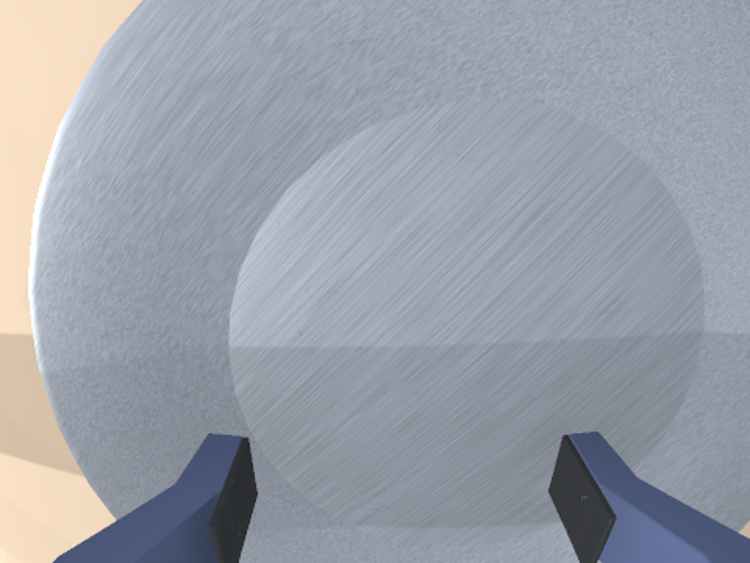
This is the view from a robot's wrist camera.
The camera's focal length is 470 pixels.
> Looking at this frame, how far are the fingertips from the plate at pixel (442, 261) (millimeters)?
About 54 mm
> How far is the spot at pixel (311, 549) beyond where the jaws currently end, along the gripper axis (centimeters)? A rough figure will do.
About 1 cm
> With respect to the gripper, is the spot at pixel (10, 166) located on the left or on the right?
Left
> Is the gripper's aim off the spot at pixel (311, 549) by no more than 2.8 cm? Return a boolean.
False
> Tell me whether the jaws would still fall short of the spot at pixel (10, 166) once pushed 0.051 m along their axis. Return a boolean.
False
